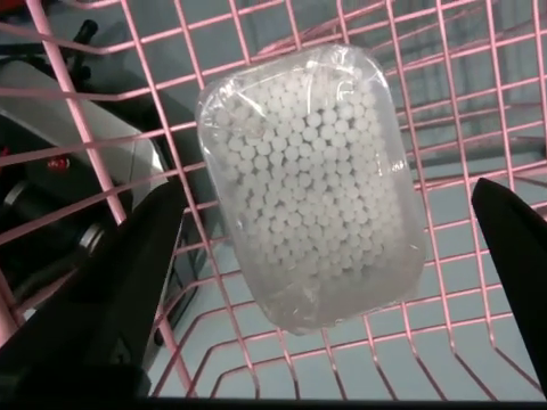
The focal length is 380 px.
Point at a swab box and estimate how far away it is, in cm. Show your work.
Position in the image: (305, 187)
Edges: (275, 59), (358, 314)
Span in pixels = sqrt((358 - 275)^2 + (314 - 59)^2) = 268 px
Real span ≈ 9.0 cm
Depth = focal length * real span / span in pixels = 380 * 9.0 / 268 = 12.8 cm
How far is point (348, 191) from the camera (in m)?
0.123
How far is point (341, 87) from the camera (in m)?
0.116
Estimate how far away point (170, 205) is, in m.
0.114
